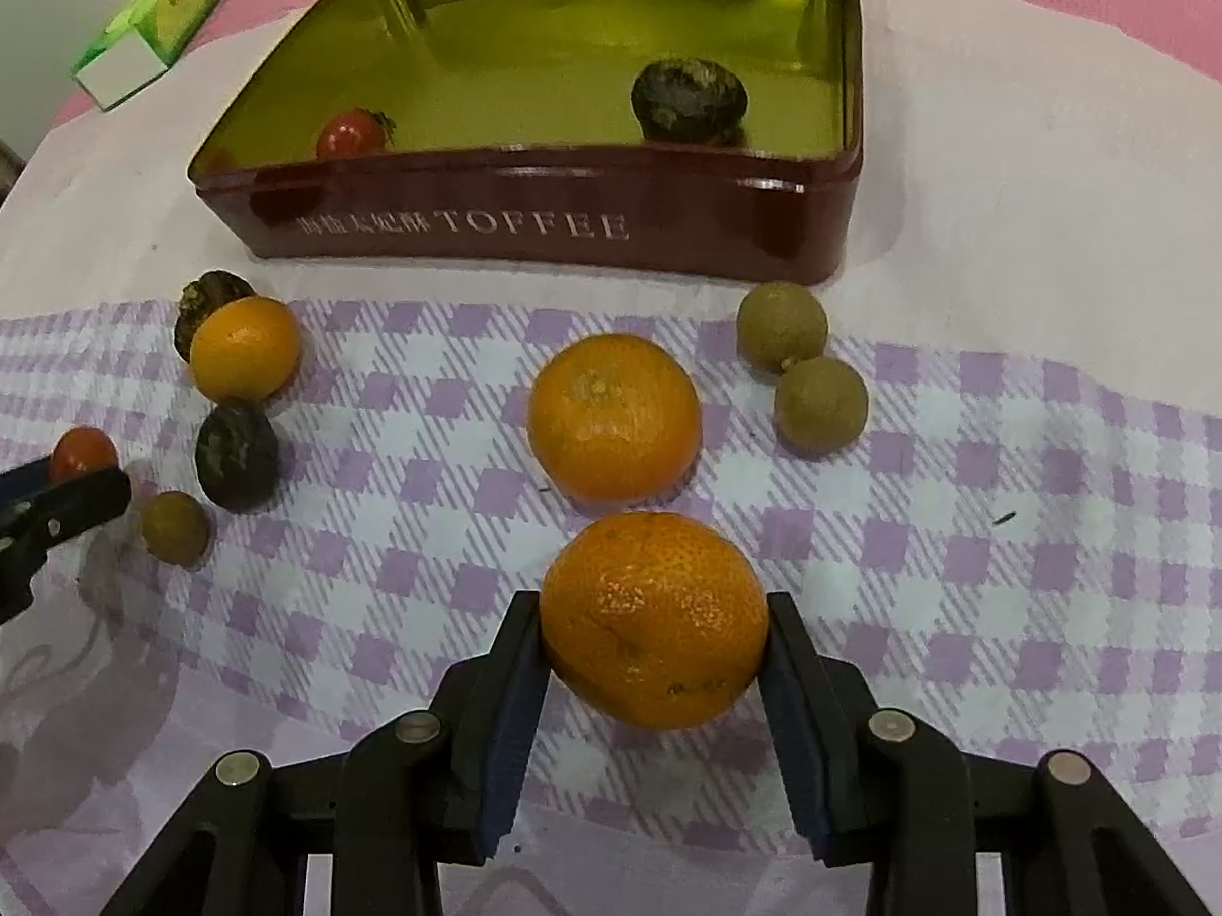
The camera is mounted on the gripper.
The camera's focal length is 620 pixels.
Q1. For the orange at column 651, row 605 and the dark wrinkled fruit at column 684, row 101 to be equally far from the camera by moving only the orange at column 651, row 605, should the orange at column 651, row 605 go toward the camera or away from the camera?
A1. away from the camera

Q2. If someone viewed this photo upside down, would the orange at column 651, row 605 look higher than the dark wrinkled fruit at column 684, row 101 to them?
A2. yes

